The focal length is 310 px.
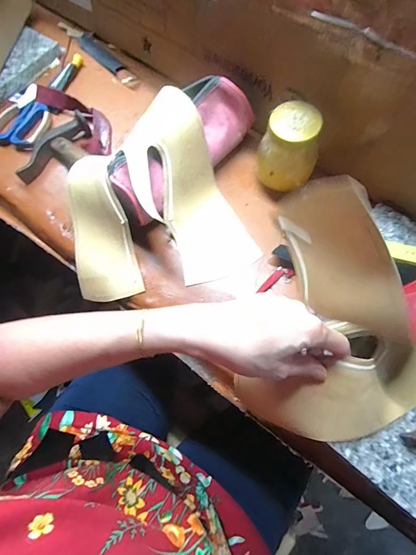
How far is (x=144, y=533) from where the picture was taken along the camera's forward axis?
9.81 inches

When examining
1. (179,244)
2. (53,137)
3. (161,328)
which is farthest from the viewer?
(53,137)

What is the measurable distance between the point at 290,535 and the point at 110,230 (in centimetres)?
86.9

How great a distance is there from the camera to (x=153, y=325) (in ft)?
0.736

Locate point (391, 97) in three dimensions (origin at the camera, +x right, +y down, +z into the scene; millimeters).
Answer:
(197, -194, 329)

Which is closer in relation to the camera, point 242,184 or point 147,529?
point 147,529

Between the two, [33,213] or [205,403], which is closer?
[33,213]

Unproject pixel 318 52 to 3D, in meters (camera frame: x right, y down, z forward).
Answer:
(0.104, -0.211, 0.287)

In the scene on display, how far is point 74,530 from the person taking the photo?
0.682 ft

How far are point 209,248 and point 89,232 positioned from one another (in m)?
0.148

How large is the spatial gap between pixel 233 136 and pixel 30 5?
42.1 centimetres

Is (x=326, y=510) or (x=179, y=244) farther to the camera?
(x=326, y=510)

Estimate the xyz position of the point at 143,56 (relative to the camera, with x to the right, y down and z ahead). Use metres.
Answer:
(-0.099, -0.339, 0.469)

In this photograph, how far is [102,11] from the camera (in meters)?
0.468

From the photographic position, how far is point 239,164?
417 millimetres

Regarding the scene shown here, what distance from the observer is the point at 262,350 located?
8.56 inches

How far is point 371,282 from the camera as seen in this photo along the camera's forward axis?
0.243 metres

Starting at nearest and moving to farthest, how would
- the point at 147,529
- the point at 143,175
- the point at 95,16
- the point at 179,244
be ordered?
the point at 147,529
the point at 143,175
the point at 179,244
the point at 95,16

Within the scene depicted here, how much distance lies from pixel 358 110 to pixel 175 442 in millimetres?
536

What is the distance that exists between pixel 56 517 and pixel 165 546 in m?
0.106

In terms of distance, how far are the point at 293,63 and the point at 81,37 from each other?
38.9 cm

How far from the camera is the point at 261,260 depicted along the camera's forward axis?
0.369 meters

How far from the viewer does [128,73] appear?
1.584ft
